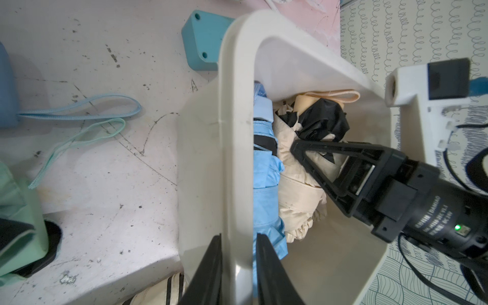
In gripper-forward terms, how far away is the storage box at <344, 275> from the tips?
Options: 2.6 centimeters | 4.9 centimeters
Answer: 4.9 centimeters
In end-effector terms, how much left/right and up/down until the tool tip points at the storage box at <344, 275>?
Options: 11.7 centimeters right and 11.9 centimeters up | 11.7 centimeters left and 11.9 centimeters up | 11.7 centimeters left and 11.9 centimeters down | 11.7 centimeters right and 11.9 centimeters down
Answer: 11.7 centimeters right and 11.9 centimeters down
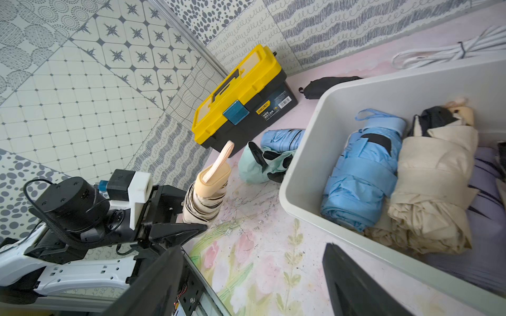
In gripper-forward terms, how far away is the white rounded plastic storage box at <403, 92> from the tips?
Options: 18.7 centimeters | 31.6 centimeters | 53.4 centimeters
Answer: 18.7 centimeters
In end-effector terms, how much left/right and up/down until the tool tip points at the white rounded plastic storage box at <403, 92>?
Options: 20.3 centimeters left and 5.1 centimeters up | 20.3 centimeters right and 5.1 centimeters down | 20.3 centimeters left and 5.1 centimeters down | 20.3 centimeters right and 5.1 centimeters up
Answer: 20.3 centimeters right and 5.1 centimeters up
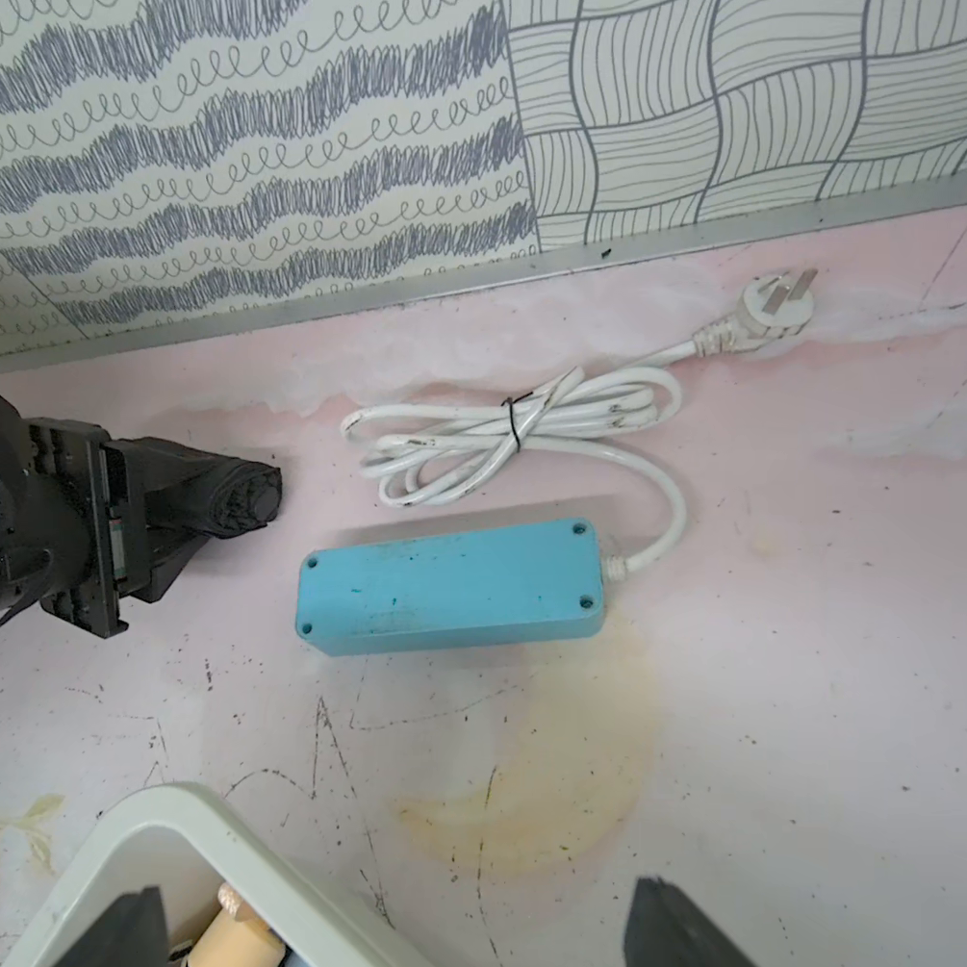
In gripper-forward terms, how far away is the white storage box at <169, 838> from the tips?
Options: 1.1 centimeters | 4.3 centimeters | 2.2 centimeters | 8.6 centimeters
Answer: 8.6 centimeters
